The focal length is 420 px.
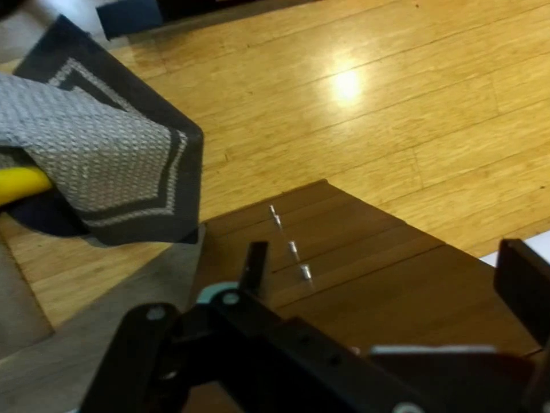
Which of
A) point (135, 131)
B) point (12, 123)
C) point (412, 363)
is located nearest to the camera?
point (412, 363)

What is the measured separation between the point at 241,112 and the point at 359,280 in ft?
2.499

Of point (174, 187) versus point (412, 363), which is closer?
point (412, 363)

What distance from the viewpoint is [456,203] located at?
124.6 centimetres

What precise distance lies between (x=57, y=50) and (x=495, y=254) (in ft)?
4.466

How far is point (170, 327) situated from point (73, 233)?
117.1 cm

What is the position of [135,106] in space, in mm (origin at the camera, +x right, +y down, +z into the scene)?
(-357, -258, 1111)

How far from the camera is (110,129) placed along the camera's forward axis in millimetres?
970

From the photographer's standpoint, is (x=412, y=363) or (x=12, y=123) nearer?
(x=412, y=363)

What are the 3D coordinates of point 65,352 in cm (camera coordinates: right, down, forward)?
(-58.9, 41.3, 123.0)

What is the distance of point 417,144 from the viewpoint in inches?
47.26

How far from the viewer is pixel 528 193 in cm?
126.5

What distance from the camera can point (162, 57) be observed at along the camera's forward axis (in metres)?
1.101

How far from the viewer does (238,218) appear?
1.075 m

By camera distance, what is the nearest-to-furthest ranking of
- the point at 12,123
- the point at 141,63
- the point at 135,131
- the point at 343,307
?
1. the point at 343,307
2. the point at 12,123
3. the point at 135,131
4. the point at 141,63

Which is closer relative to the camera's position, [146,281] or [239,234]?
[239,234]

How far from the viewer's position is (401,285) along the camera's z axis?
44.1 cm

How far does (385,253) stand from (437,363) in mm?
459

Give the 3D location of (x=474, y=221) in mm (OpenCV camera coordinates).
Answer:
(616, 47, 1262)

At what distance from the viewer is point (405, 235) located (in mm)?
571

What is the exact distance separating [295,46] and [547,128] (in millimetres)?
806

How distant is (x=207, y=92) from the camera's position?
1.127 metres

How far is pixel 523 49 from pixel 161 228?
116.1 centimetres
